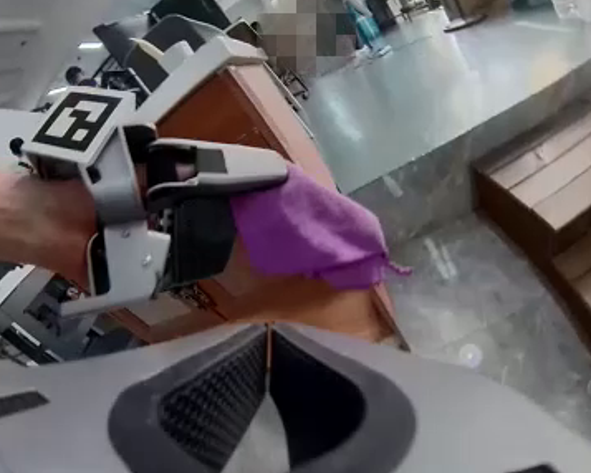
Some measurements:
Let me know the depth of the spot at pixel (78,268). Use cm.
13 centimeters.
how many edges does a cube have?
a cube has 12 edges.
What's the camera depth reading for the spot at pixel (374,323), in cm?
The spot at pixel (374,323) sits about 61 centimeters away.
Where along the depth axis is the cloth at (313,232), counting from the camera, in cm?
Around 21 centimeters.
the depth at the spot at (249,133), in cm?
It's 26 centimeters away.
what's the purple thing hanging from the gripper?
it's a piece of cloth.
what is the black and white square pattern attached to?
it's on top of the device worn on the person's wrist.
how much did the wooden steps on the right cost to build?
i can't tell what they cost from a photo.
